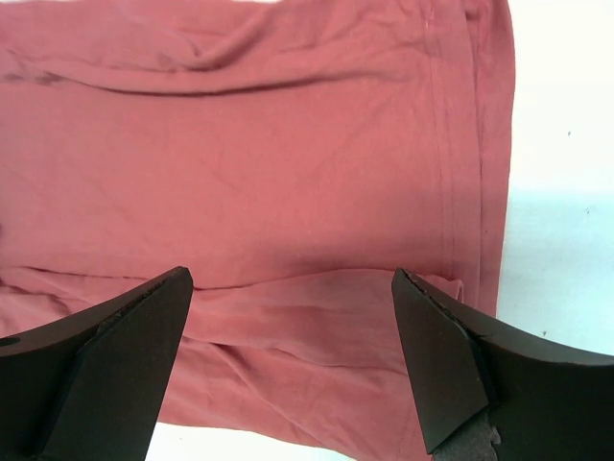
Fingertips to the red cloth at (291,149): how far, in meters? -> My estimate: 0.113 m.
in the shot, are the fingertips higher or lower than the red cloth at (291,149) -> In the shot, the fingertips appear lower than the red cloth at (291,149).
